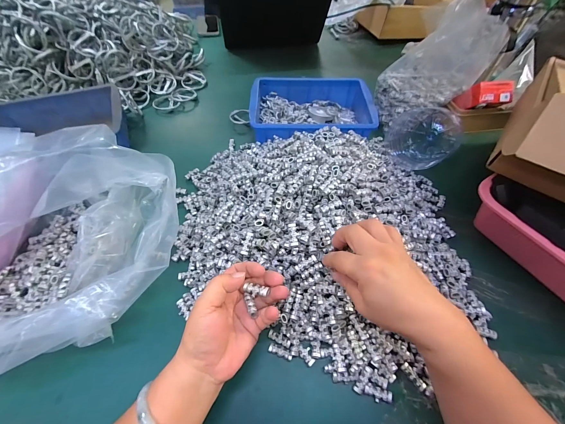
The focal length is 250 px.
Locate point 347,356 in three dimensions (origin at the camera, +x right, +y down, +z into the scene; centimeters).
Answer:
(7.7, 17.0, 29.8)

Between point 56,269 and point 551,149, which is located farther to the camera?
point 56,269

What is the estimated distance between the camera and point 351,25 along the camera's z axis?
2.807 feet

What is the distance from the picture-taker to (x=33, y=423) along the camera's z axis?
274mm

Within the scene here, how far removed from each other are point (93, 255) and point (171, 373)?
0.621ft

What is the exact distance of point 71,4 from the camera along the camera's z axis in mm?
581

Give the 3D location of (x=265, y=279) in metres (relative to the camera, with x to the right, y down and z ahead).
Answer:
(-0.019, 0.076, 0.283)

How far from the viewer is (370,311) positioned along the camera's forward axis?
235 mm

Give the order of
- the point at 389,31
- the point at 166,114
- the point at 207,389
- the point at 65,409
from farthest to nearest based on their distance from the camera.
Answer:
the point at 389,31 > the point at 166,114 > the point at 65,409 > the point at 207,389

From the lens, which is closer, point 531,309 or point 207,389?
point 207,389

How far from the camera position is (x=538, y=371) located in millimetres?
304

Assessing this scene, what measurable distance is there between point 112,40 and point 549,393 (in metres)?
1.011

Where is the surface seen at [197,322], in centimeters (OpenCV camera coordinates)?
(-7.5, 9.9, 22.5)

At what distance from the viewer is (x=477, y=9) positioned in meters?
0.501

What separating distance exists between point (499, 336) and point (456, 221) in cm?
17.7

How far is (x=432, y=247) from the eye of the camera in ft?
1.162

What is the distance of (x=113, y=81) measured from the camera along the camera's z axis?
590mm

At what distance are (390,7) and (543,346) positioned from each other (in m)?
0.838

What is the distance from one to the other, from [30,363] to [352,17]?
112.4cm

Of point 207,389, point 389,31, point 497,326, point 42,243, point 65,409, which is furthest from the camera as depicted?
point 389,31

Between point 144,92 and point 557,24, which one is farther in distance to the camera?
point 557,24

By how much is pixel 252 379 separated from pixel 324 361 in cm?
8.7

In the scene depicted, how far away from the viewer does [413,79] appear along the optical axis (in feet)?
1.715
